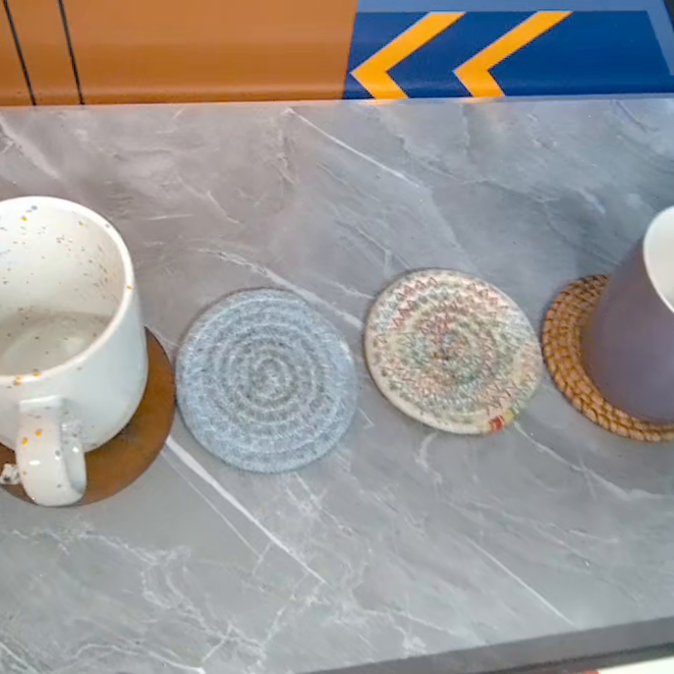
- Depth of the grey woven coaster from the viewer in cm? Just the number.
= 39.0
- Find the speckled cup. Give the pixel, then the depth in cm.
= column 38, row 333, 37.4 centimeters
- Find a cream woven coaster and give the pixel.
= column 450, row 348
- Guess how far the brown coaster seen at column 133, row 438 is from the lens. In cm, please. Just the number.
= 36.1
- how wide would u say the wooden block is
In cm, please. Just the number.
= not found
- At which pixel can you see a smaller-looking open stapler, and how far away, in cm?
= smaller-looking open stapler not visible
